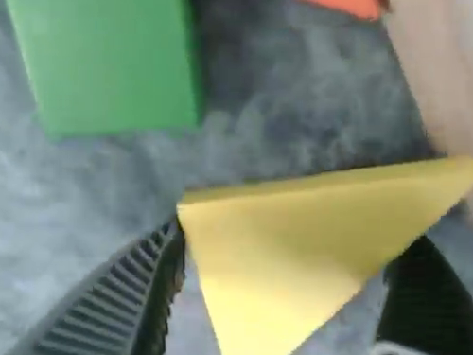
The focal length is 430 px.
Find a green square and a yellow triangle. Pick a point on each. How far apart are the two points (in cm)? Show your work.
Green square: at (101, 18), depth ≈ 8.2 cm
Yellow triangle: at (284, 251), depth ≈ 10.6 cm
Difference across the image ≈ 6.2 cm
Depth difference = 10.6 - 8.2 = 2.4 cm
Distance = √(difference across the image² + depth difference²) = √(6.2² + 2.4²) = 6.6 cm
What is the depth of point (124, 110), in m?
0.087
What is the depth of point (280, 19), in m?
0.092
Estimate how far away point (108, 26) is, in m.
0.082
